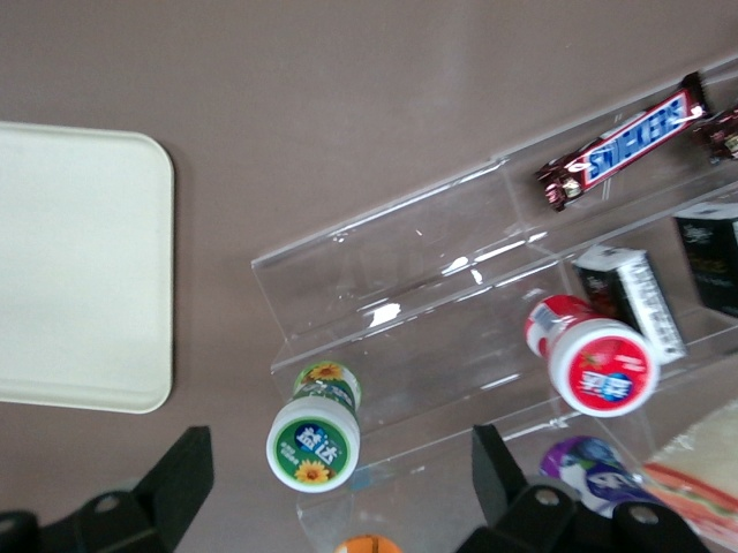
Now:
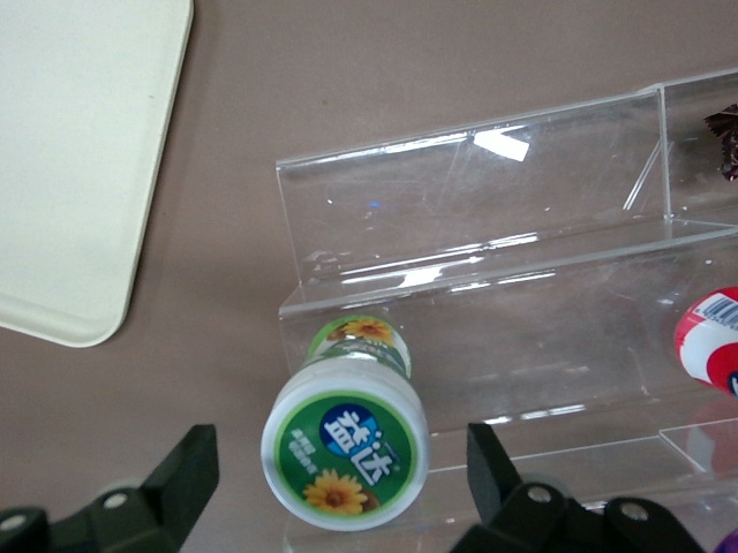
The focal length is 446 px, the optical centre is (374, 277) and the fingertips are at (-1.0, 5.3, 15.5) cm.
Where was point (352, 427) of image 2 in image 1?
[311, 436]
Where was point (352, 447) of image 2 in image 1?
[314, 446]
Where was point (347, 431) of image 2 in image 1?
[309, 438]
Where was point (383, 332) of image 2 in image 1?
[335, 371]
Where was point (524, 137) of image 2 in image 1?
[415, 209]
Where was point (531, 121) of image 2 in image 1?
[418, 197]
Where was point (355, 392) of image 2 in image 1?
[309, 417]
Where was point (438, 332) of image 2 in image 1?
[374, 361]
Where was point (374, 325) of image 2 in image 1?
[329, 367]
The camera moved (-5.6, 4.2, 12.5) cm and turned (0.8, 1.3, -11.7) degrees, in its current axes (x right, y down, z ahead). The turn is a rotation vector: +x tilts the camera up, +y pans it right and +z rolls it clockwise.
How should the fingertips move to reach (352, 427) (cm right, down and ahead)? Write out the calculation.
Same point in image 1: (311, 436)
Lens distortion: small
Corrected for the turn = (311, 436) rotated by (-0.8, -1.3, 11.7) degrees = (268, 426)
Parallax in x = 268 - 352 = -84 px
Pixels from centre = 268 - 374 = -106 px
Depth = (focal length * move right - pixels from centre * move ahead) / parallax = (446 * (-5.6) - (-106) * 12.5) / (-84) = (-2497.6 - (-1325)) / (-84) = -1172.6 / (-84) = 14.0 cm
Right of the camera = (x - centre x) * depth / focal length = (352 - 374) * 14.0 / 446 = -0.7 cm
Down from the camera = (y - centre y) * depth / focal length = (427 - 277) * 14.0 / 446 = 4.7 cm
From the fingertips = (right, down, depth) - fingertips = (-0.7, 4.7, 14.0) - (-1.0, 5.3, 15.5) = (0.3, -0.6, -1.5) cm
Between the fingers? yes
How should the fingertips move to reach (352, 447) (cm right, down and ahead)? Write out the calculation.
Same point in image 1: (314, 446)
Lens distortion: small
Corrected for the turn = (314, 446) rotated by (-0.8, -1.3, 11.7) degrees = (269, 437)
Parallax in x = 269 - 352 = -83 px
Pixels from centre = 269 - 374 = -105 px
Depth = (focal length * move right - pixels from centre * move ahead) / parallax = (446 * (-5.6) - (-105) * 12.5) / (-83) = (-2497.6 - (-1312.5)) / (-83) = -1185.1 / (-83) = 14.3 cm
Right of the camera = (x - centre x) * depth / focal length = (352 - 374) * 14.3 / 446 = -0.7 cm
Down from the camera = (y - centre y) * depth / focal length = (447 - 277) * 14.3 / 446 = 5.5 cm
From the fingertips = (right, down, depth) - fingertips = (-0.7, 5.5, 14.3) - (-1.0, 5.3, 15.5) = (0.3, 0.2, -1.2) cm
Between the fingers? yes
